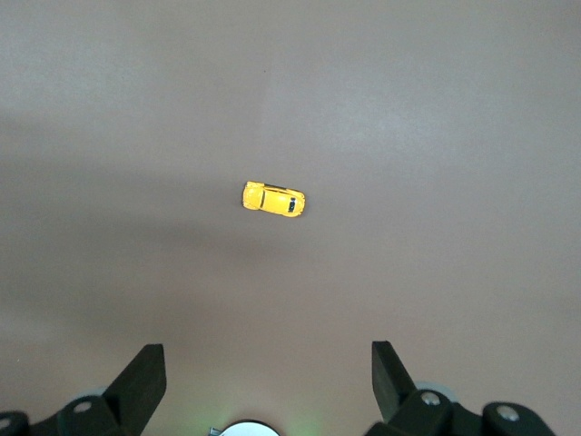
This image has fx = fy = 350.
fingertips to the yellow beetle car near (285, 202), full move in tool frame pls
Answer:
3 mm right, then 39 mm up, then 426 mm forward.
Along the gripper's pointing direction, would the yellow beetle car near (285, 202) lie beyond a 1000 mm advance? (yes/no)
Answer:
No.
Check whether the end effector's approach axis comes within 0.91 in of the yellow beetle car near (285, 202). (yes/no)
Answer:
No.
